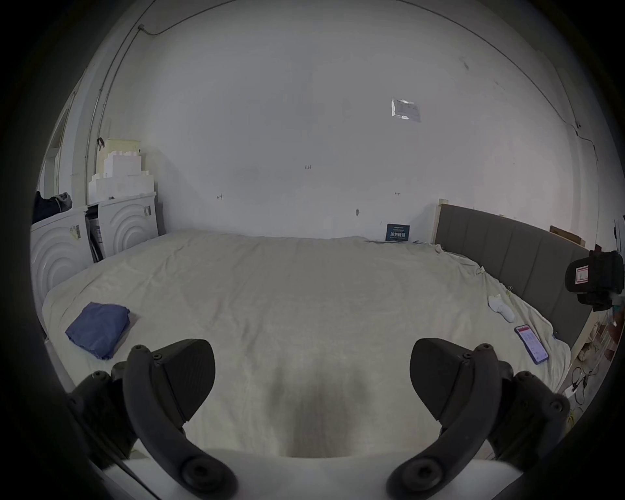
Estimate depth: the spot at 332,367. 303 millimeters
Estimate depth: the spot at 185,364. 56 millimeters
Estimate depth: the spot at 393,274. 659 millimeters
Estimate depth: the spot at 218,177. 1146 millimeters
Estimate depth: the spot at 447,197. 1100 millimeters
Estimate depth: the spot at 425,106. 901 millimeters
